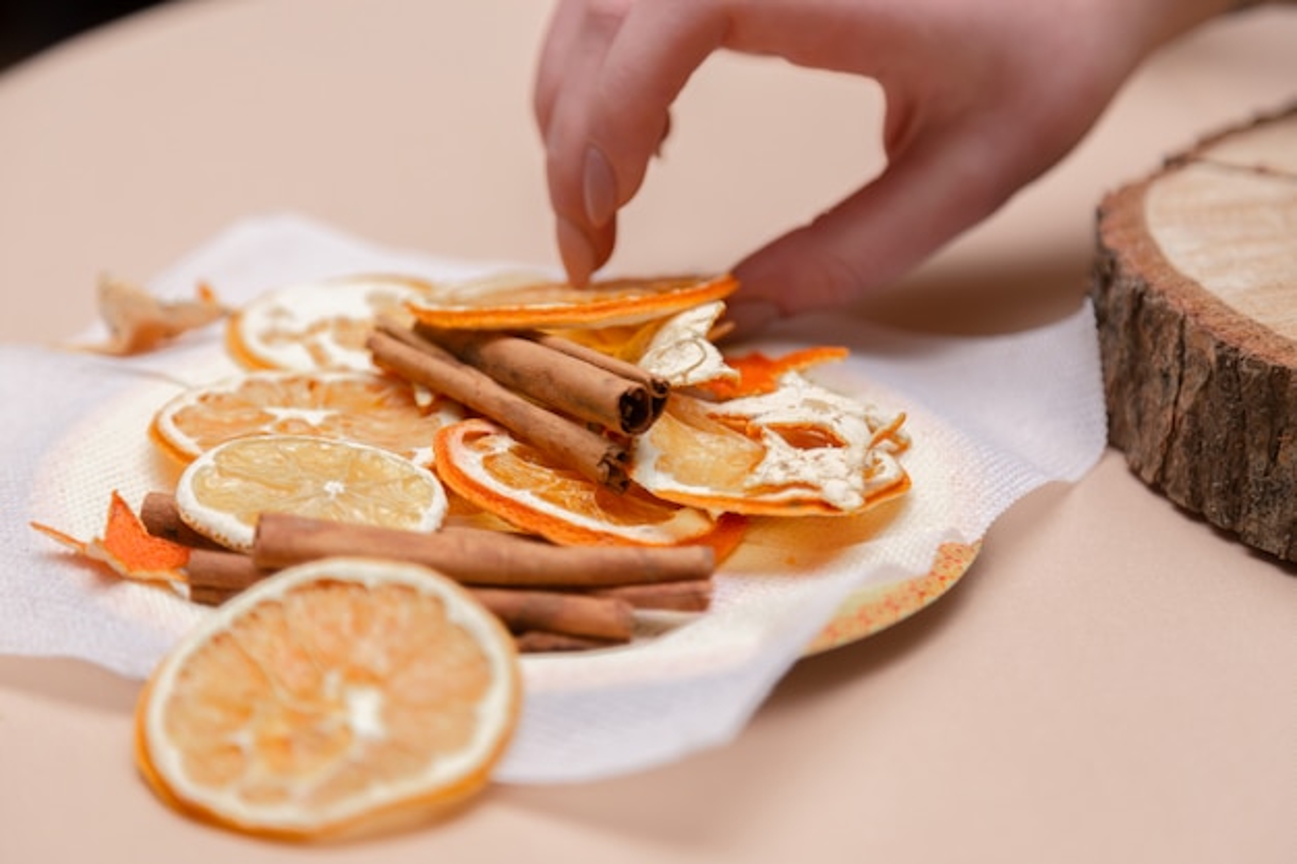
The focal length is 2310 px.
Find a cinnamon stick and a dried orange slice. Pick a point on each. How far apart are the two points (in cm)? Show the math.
Cinnamon stick: at (477, 556), depth: about 37.9 cm
Dried orange slice: at (330, 703), depth: about 35.2 cm
Offset in the image plane: about 2.9 cm
Depth offset = 37.9 - 35.2 = 2.7 cm
Distance = sqrt(offset in the image plane^2 + depth offset^2) = sqrt(2.9^2 + 2.7^2) = 4.0 cm
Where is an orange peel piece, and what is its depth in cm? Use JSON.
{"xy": [127, 545], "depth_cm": 39.4}
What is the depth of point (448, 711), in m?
0.352
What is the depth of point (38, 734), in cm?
36.9
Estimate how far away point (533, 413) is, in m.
0.420
